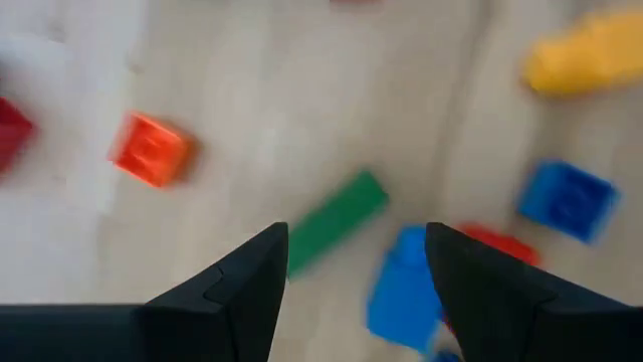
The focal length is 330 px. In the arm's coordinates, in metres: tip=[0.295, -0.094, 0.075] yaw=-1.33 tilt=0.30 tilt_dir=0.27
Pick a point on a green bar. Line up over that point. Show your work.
Green bar: at (347, 209)
Going straight down, the gripper lands at: (344, 212)
Gap right in the image ≈ 0.001 m
Gap up in the image ≈ 0.002 m
Image right, in the arm's axes = (cos(yaw), sin(yaw)) = (cos(-1.33), sin(-1.33)) = (0.238, -0.971)
Image up, in the arm's axes = (-sin(yaw), cos(yaw)) = (0.971, 0.238)
Move = gap right × image right + gap up × image up = 0.001 × (0.238, -0.971) + 0.002 × (0.971, 0.238) = (0.002, 0.000) m
Goal = tip + move = (0.295, -0.094) + (0.002, 0.000) = (0.297, -0.094) m
Length of the move = √(0.002² + 0.000²) = 0.002 m
Lined up already (within 0.02 m)? 0.002 < 0.02, so yes
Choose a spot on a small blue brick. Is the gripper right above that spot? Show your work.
Small blue brick: at (570, 199)
Going straight down, the gripper lands at: (344, 212)
Gap right in the image ≈ 0.118 m
Gap up in the image ≈ 0.007 m
Image right, in the arm's axes = (cos(yaw), sin(yaw)) = (cos(-1.33), sin(-1.33)) = (0.238, -0.971)
Image up, in the arm's axes = (-sin(yaw), cos(yaw)) = (0.971, 0.238)
Move = gap right × image right + gap up × image up = 0.118 × (0.238, -0.971) + 0.007 × (0.971, 0.238) = (0.035, -0.113) m
Goal = tip + move = (0.295, -0.094) + (0.035, -0.113) = (0.330, -0.207) m
Length of the move = √(0.035² + (-0.113)²) = 0.118 m
Lined up (within 0.02 m)? 0.118 ≥ 0.02, so no
